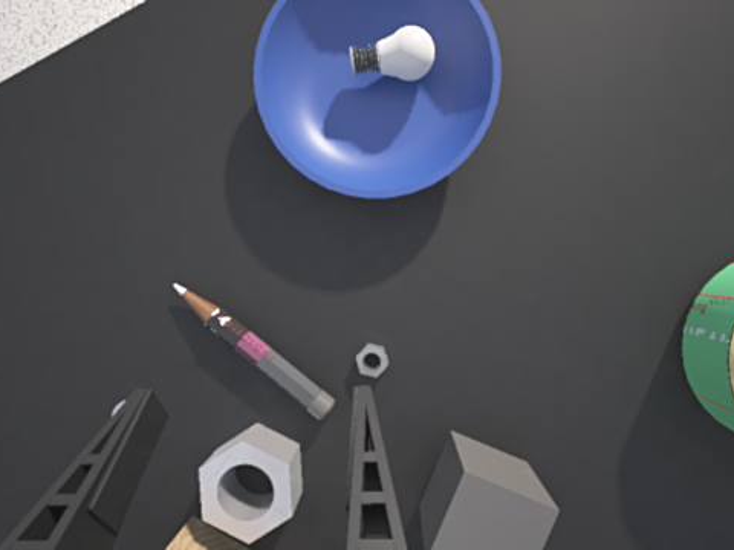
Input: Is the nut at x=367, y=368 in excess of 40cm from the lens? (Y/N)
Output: N
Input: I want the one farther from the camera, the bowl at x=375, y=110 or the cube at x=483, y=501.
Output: The bowl
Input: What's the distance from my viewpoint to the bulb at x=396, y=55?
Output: 16.9cm
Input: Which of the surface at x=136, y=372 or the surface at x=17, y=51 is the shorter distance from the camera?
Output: The surface at x=136, y=372
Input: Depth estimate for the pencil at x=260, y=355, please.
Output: 18.8cm
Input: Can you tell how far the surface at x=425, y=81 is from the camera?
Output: 18.6cm
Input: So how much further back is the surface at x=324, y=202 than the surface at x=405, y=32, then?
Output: 2.8cm
